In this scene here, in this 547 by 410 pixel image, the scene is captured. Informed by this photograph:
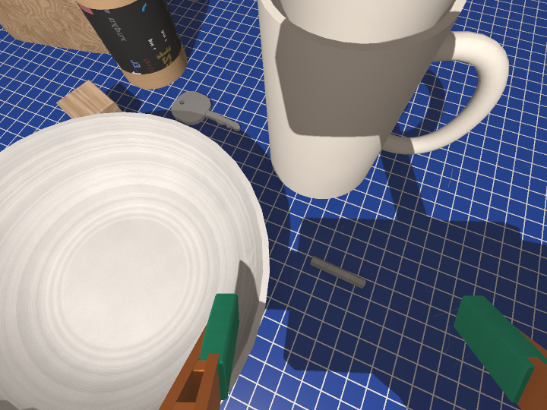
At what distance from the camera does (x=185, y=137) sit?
0.530 ft

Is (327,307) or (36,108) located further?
(36,108)

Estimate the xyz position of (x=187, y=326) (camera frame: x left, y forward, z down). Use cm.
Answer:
(4.8, 15.7, 6.7)

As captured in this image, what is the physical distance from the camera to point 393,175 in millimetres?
193

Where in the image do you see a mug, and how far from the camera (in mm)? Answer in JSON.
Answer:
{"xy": [361, 83], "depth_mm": 95}

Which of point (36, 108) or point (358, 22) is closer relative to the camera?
point (358, 22)

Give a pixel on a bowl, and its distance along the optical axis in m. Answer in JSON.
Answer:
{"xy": [120, 260], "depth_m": 0.173}

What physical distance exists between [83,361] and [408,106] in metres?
0.264

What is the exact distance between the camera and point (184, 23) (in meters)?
0.254

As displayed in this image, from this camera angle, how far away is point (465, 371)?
0.149 meters

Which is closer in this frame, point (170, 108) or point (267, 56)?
point (267, 56)

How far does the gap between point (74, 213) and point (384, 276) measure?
0.642 feet

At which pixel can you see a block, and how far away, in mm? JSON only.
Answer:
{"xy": [87, 102], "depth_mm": 191}

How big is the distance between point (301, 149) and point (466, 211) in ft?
0.395

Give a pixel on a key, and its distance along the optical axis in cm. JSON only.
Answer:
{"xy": [197, 110], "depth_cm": 21.4}

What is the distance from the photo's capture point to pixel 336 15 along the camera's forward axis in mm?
142

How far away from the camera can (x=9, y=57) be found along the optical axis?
24.6 centimetres

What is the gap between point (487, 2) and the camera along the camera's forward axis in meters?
0.251

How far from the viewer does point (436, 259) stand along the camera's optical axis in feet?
0.561

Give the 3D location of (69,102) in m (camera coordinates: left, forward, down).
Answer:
(0.137, 0.192, -0.069)

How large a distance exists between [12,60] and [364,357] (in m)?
0.354
